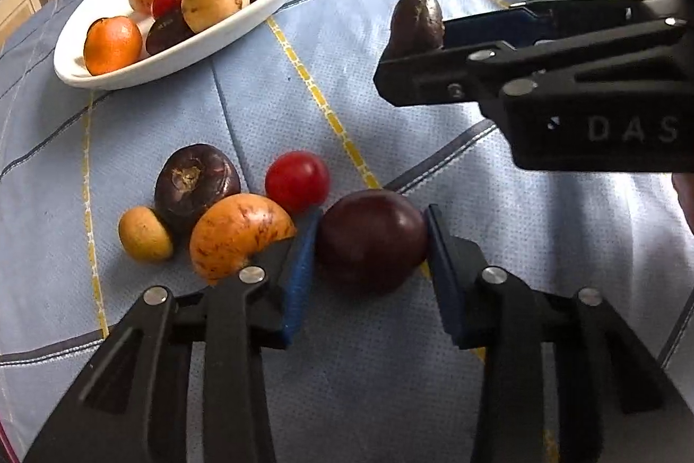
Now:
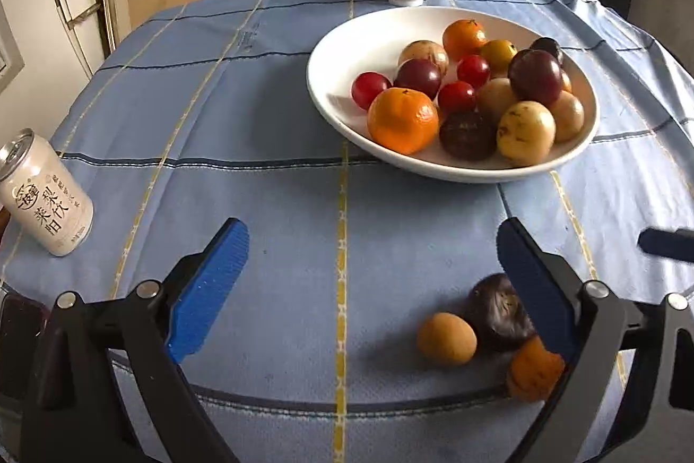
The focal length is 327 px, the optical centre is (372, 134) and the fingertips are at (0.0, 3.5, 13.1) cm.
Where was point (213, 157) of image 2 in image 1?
[17, 156]
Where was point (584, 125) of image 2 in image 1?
out of view
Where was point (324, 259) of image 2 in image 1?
[77, 198]
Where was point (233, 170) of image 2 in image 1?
[29, 158]
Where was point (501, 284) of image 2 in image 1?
[180, 161]
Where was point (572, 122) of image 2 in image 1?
out of view
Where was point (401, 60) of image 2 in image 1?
out of view
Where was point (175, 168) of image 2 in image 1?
[0, 181]
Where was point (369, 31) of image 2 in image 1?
out of view
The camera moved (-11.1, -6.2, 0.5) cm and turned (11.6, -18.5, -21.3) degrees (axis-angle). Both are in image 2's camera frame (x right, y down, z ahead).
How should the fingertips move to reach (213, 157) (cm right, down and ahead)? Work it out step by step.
In image 1: (17, 156)
Lens distortion: too large to triangulate
Depth by eye ≈ 23.9 cm
Right of the camera ≈ -12.7 cm
Down from the camera ≈ 1.9 cm
From the fingertips = (right, down, depth) − fingertips = (-12.7, 1.9, 23.9) − (0.0, 3.5, 13.1) = (-12.7, -1.6, 10.8) cm
If I closed now, would that point be between the fingertips? no
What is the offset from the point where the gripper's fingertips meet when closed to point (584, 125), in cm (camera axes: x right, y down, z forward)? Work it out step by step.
In image 1: out of view, so can't triangulate
Depth by eye ≈ 21.4 cm
Right of the camera ≈ 16.4 cm
Down from the camera ≈ -0.7 cm
From the fingertips = (right, down, depth) − fingertips = (16.4, -0.7, 21.4) − (0.0, 3.5, 13.1) = (16.4, -4.2, 8.3) cm
If I closed now, would that point be between the fingertips? no
